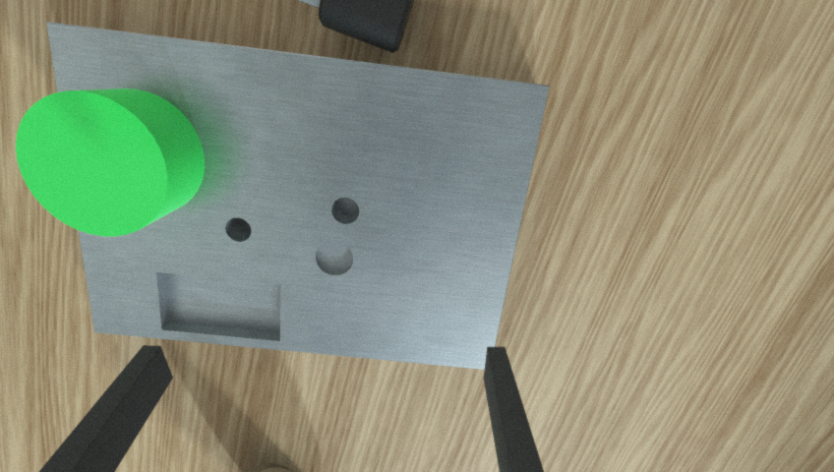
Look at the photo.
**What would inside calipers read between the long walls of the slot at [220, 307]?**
1.2 inches

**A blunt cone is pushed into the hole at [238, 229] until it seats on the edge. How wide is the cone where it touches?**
0.4 inches

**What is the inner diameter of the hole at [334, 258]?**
0.7 inches

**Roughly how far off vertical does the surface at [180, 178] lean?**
0°

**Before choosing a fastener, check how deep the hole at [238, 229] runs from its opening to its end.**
0.6 inches

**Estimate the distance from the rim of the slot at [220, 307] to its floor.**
0.3 inches

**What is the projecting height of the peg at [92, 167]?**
1.1 inches

